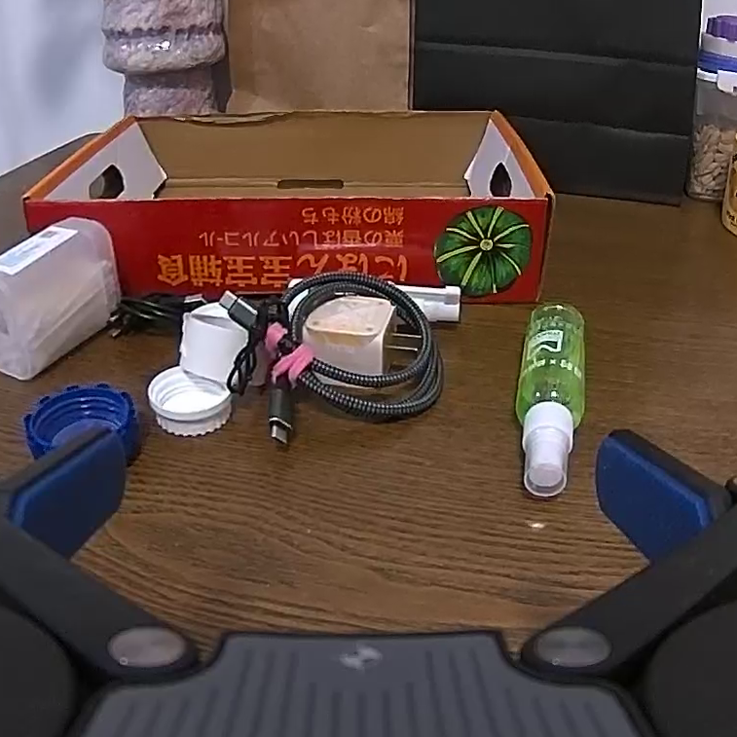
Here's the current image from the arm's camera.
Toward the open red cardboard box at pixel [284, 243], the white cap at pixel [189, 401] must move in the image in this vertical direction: up.
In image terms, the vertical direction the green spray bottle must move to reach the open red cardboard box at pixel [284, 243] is up.
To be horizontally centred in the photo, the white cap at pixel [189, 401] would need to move right.
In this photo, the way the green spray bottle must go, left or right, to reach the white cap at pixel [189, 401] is left.
